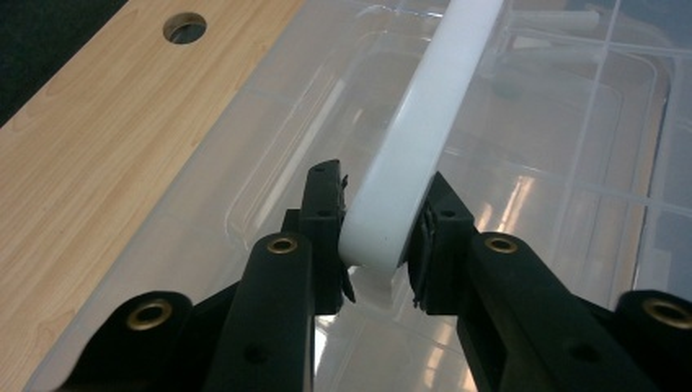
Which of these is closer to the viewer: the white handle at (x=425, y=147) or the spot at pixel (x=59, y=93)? white handle at (x=425, y=147)
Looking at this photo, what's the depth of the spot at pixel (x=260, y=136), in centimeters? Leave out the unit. 35.4
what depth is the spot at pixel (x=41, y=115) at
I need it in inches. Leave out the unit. 14.1
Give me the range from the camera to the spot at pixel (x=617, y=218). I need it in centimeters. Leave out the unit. 32.7
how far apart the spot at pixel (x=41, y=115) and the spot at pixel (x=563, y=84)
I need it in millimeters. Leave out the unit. 543
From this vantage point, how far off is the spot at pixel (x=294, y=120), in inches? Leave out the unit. 14.2
